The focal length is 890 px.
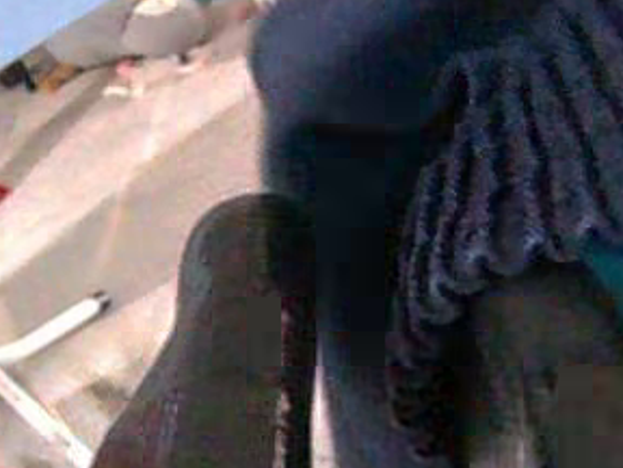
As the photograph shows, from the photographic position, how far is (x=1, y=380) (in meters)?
1.036

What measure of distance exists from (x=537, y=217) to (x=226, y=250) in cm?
2.7

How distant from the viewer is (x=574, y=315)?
66mm

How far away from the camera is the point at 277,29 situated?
0.316ft

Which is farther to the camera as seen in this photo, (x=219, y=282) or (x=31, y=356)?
(x=31, y=356)

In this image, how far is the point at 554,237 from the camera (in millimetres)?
70

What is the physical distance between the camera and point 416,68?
84 mm

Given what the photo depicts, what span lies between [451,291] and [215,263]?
2.0 cm

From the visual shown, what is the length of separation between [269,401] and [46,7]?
14.35 inches

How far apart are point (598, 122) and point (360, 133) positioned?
27 mm

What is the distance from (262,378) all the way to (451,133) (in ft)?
0.109

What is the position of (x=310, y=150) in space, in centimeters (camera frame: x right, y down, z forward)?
(0.0, -0.9, 9.6)

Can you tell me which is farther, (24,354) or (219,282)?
(24,354)

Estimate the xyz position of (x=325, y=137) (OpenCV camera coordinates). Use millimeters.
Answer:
(1, -10, 94)

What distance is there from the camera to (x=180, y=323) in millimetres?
73

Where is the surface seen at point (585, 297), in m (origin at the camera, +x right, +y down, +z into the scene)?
(0.021, 0.005, 0.067)

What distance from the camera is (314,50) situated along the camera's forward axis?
0.090 metres

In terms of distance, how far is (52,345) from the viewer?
4.182 feet

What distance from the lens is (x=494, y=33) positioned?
0.081m

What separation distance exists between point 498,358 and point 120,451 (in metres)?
0.029
